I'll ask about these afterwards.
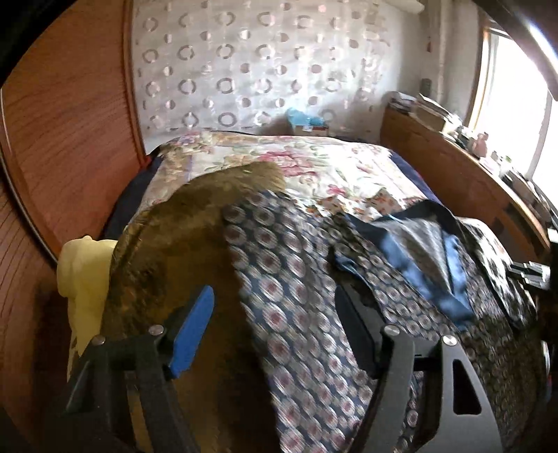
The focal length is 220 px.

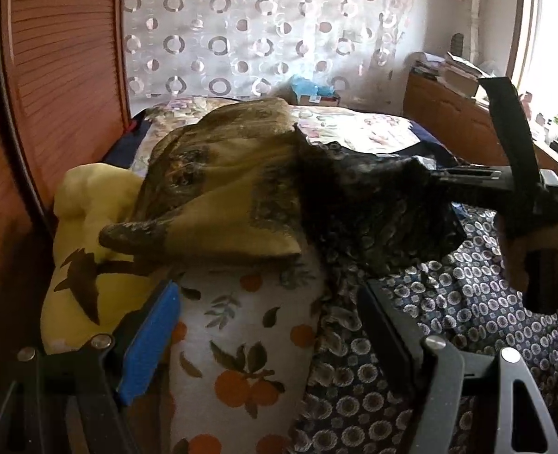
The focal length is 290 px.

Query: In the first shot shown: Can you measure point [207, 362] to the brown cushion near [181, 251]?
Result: 3.7 inches.
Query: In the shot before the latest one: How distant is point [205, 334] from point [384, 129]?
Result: 89.4 inches.
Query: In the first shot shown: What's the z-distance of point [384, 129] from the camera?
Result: 68.8 inches.
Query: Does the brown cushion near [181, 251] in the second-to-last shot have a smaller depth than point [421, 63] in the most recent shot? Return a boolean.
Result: True
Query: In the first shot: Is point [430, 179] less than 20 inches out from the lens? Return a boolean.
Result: False
